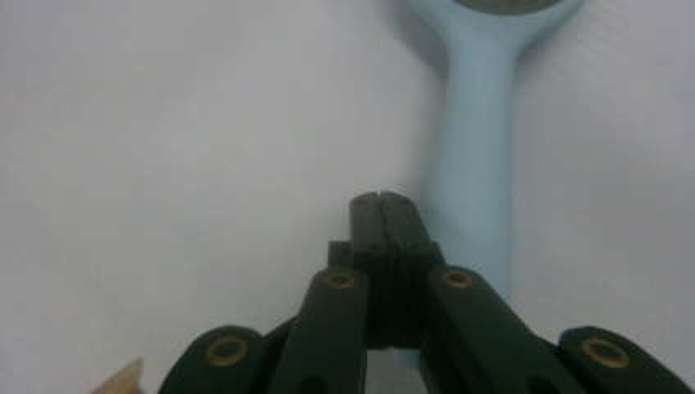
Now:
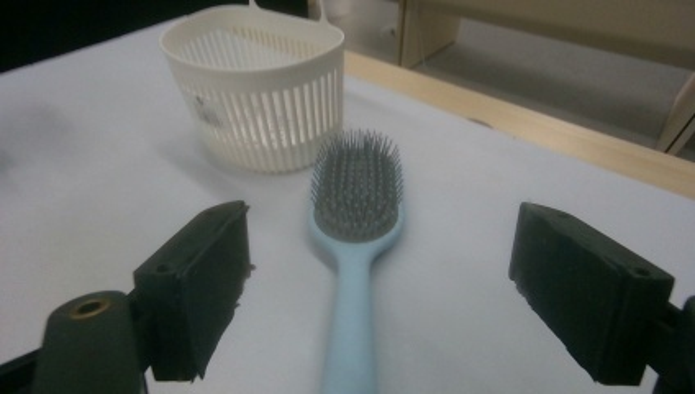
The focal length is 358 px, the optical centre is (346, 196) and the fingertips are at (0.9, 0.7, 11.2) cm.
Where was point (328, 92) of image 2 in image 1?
out of view
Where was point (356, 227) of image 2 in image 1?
out of view
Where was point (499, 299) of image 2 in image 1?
out of view
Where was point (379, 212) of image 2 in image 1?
out of view
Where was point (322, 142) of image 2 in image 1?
out of view
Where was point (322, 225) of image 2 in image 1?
out of view
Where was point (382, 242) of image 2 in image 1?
[548, 15]
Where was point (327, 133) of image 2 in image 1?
out of view
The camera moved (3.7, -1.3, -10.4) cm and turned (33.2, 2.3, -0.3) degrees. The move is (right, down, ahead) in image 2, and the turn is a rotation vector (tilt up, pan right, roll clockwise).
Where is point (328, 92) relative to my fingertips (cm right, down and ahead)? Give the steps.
Match in image 1: out of view, so can't triangulate
Depth by eye ≈ 28.6 cm
Right of the camera = (x − centre x) × depth ÷ focal length = (328 − 346) × 28.6 ÷ 358 = -1.4 cm
Down from the camera = (y − centre y) × depth ÷ focal length = (92 − 196) × 28.6 ÷ 358 = -8.3 cm
From the fingertips = (right, down, depth) − fingertips = (-1.4, -8.3, 28.6) − (0.9, 0.7, 11.2) = (-2.3, -9.0, 17.4) cm
Between the fingers? no
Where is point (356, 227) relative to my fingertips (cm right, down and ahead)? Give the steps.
Match in image 1: out of view, so can't triangulate
Depth by eye ≈ 24.5 cm
Right of the camera = (x − centre x) × depth ÷ focal length = (356 − 346) × 24.5 ÷ 358 = 0.7 cm
Down from the camera = (y − centre y) × depth ÷ focal length = (227 − 196) × 24.5 ÷ 358 = 2.1 cm
From the fingertips = (right, down, depth) − fingertips = (0.7, 2.1, 24.5) − (0.9, 0.7, 11.2) = (-0.2, 1.4, 13.3) cm
Between the fingers? no
